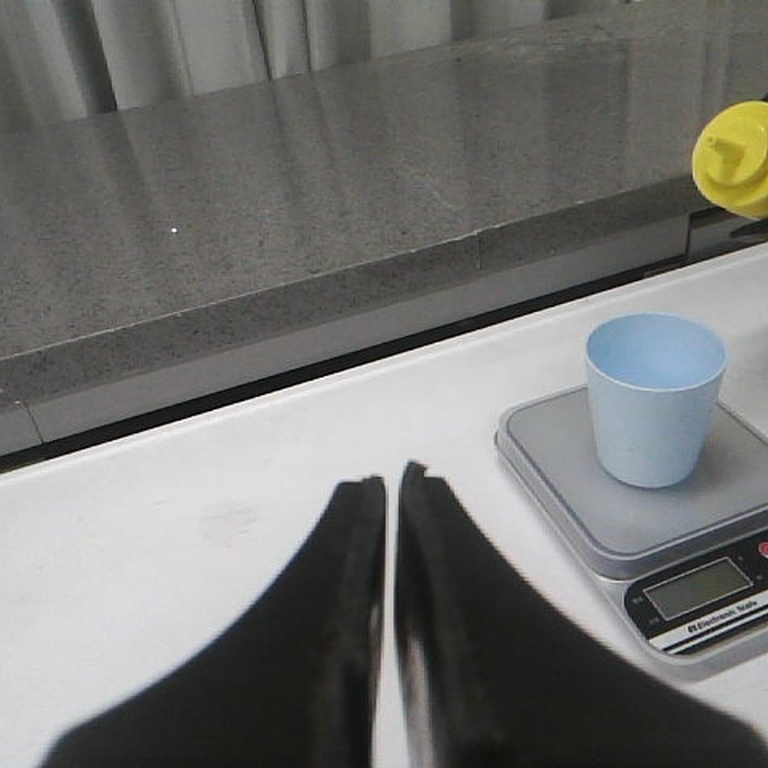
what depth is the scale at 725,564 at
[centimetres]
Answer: Estimated at 43.3 cm.
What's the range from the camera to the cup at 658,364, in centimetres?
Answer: The cup at 658,364 sits about 47.0 cm away.
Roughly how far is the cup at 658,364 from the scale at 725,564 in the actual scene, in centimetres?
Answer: About 11.7 cm apart.
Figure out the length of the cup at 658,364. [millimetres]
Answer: Roughly 101 mm.
